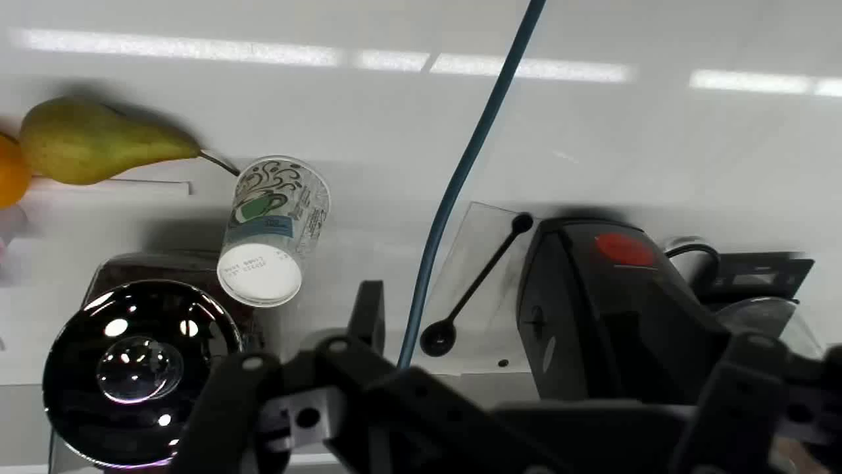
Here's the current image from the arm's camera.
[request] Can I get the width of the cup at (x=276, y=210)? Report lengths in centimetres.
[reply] 6.8 cm
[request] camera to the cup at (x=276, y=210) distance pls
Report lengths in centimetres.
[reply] 36.8 cm
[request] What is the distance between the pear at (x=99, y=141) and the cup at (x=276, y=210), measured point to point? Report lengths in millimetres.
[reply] 135 mm
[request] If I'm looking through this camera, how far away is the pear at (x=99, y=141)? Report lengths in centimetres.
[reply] 35.2 cm
